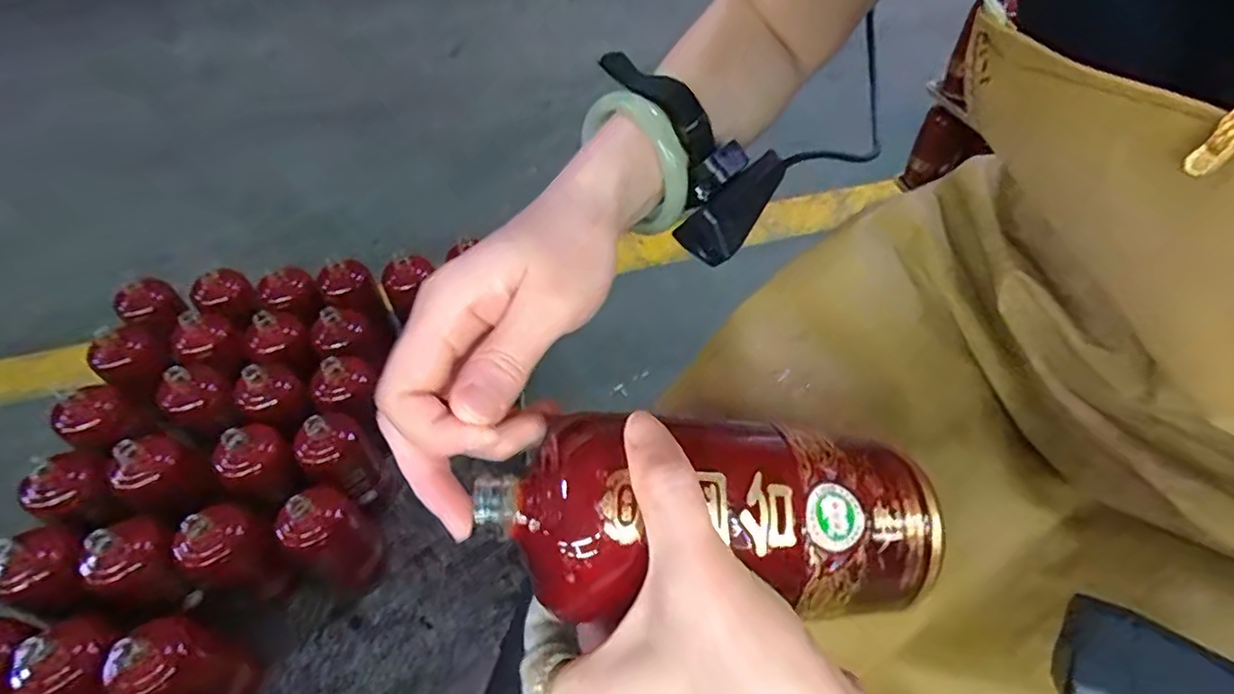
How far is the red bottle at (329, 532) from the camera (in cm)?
72.5
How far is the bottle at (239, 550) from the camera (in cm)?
71.4
